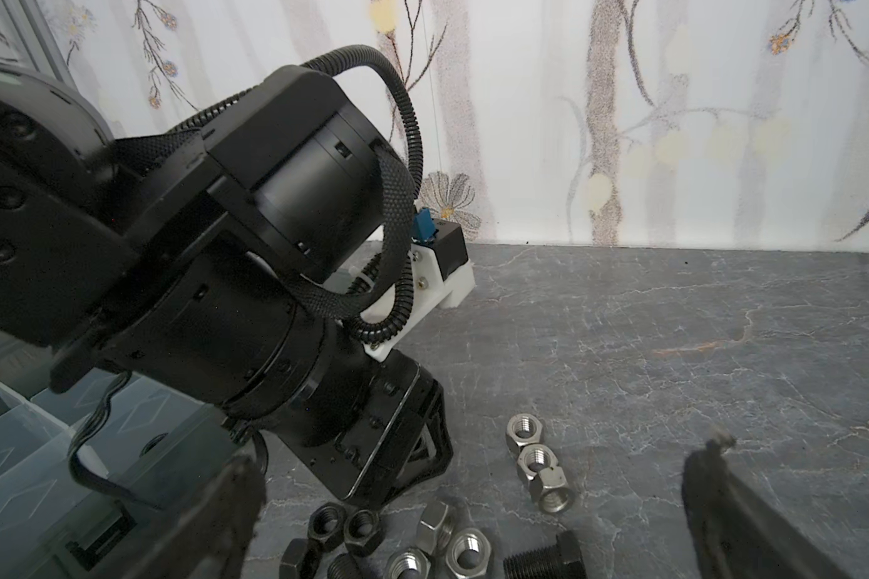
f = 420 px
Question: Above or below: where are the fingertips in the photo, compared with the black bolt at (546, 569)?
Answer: Above.

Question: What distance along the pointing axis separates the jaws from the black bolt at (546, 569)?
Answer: 6.1 centimeters.

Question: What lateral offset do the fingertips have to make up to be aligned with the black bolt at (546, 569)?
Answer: Right by 4.2 centimeters.

